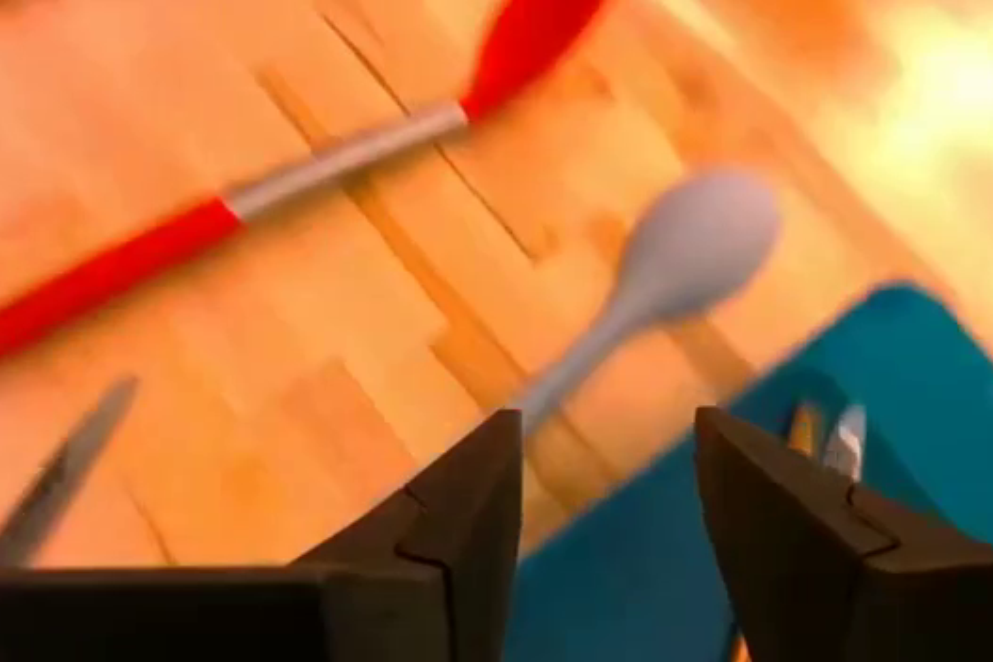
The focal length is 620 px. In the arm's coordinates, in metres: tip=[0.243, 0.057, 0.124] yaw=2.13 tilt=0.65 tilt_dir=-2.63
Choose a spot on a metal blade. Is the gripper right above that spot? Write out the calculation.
Metal blade: at (23, 534)
Spot straight below the gripper: (578, 483)
Gap right in the image ~ -0.202 m
Gap up in the image ~ -0.020 m
Image right, in the arm's axes = (cos(yaw), sin(yaw)) = (cos(2.13), sin(2.13)) = (-0.531, 0.848)
Image up, in the arm's axes = (-sin(yaw), cos(yaw)) = (-0.848, -0.531)
Move = gap right * image right + gap up * image up = -0.202 * (-0.531, 0.848) + (-0.020) * (-0.848, -0.531) = (0.124, -0.161) m
Goal = tip + move = (0.243, 0.057) + (0.124, -0.161) = (0.367, -0.104) m
Distance to move = sqrt(0.124**2 + (-0.161)**2) = 0.203 m
Lined up (within 0.02 m)? 0.203 >= 0.02, so no
